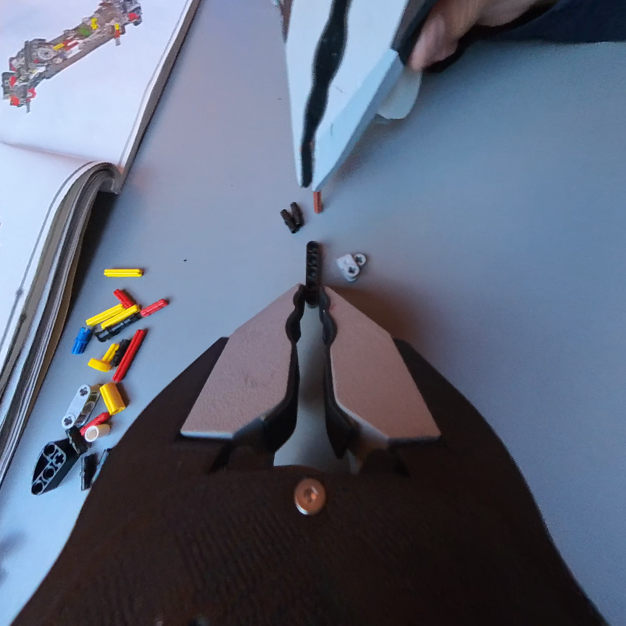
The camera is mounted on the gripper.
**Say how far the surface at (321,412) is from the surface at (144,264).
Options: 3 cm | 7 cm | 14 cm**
14 cm

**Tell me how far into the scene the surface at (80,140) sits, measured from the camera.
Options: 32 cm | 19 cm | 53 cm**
19 cm

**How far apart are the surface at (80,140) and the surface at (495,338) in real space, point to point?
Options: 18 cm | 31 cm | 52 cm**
31 cm

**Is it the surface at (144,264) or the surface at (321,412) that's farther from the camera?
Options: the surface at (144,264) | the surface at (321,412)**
the surface at (144,264)

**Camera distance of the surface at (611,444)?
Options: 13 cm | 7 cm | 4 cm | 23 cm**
13 cm

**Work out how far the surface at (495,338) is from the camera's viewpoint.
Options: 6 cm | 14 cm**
14 cm

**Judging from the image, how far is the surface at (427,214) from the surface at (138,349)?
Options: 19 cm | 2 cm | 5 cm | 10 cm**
19 cm

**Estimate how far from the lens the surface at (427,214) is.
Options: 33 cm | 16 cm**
16 cm

